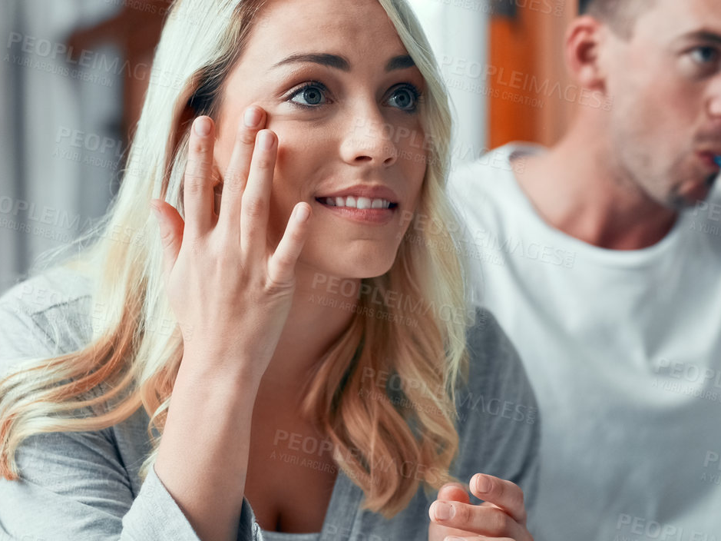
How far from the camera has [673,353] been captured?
0.99m

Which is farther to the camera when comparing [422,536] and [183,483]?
[422,536]

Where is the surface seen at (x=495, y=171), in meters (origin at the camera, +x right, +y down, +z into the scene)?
(0.16, -0.12, 1.09)

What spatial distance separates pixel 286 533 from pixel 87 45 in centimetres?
145

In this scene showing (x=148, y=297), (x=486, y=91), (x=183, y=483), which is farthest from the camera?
(x=486, y=91)

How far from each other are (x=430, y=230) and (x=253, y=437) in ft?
0.97

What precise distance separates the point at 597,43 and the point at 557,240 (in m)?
0.23

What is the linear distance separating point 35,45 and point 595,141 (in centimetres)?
143

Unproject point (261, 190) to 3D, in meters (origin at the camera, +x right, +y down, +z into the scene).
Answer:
(-0.08, -0.07, 0.78)

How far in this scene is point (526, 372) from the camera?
1029 mm

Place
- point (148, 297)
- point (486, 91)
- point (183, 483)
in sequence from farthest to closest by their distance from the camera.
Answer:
point (486, 91), point (148, 297), point (183, 483)

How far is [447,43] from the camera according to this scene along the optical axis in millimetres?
1148

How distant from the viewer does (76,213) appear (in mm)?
1999

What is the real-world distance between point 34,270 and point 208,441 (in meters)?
0.54

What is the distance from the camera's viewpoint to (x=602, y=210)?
3.40 feet

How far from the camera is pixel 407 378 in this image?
3.27ft

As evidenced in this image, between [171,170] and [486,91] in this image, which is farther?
[486,91]

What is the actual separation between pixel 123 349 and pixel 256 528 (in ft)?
0.80

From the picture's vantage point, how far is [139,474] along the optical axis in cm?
89

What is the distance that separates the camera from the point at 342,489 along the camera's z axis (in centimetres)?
94

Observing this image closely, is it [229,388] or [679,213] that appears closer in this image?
[229,388]

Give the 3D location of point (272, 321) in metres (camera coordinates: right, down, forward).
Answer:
(-0.08, 0.05, 0.79)

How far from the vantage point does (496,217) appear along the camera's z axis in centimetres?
107
